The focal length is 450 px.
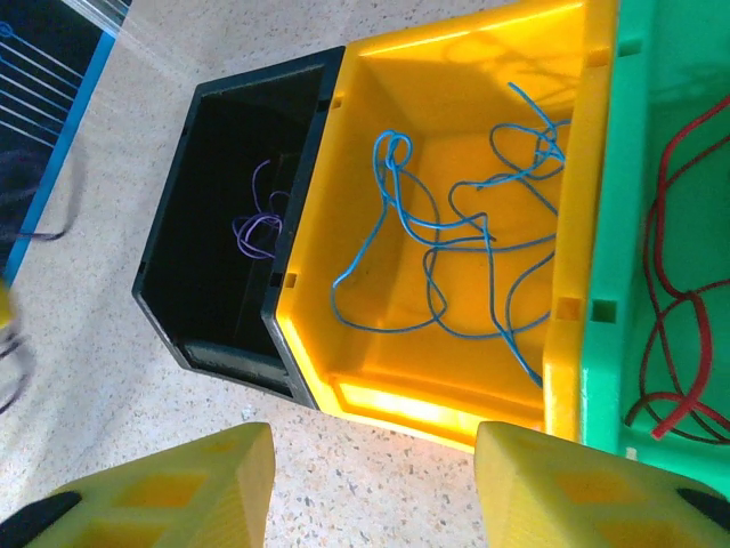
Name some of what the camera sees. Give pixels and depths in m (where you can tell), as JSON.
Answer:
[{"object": "green bin", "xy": [610, 228], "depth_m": 0.133}, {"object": "yellow bin", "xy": [457, 69], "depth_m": 0.206}, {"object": "red cable", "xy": [663, 217]}, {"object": "light blue cable", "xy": [489, 238]}]

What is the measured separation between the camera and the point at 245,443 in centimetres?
7.9

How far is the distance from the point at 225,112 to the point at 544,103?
19.7 centimetres

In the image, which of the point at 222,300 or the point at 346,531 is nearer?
the point at 346,531

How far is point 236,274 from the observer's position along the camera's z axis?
314 millimetres

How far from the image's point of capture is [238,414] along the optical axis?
0.30 meters

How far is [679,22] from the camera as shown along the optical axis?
0.16 metres

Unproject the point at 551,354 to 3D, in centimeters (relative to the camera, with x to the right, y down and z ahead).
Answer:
(5.6, 2.3, 13.5)

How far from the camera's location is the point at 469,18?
0.18m

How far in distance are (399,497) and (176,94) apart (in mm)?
445

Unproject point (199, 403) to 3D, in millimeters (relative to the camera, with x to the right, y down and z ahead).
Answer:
(-121, 90, 321)

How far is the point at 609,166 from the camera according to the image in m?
0.14

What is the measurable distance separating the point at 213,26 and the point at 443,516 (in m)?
0.49

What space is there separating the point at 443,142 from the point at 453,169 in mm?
21

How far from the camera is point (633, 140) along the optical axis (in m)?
0.14

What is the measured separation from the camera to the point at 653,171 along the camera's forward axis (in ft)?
0.64

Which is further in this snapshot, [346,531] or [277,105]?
[277,105]

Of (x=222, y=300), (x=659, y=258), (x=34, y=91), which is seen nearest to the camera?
(x=659, y=258)
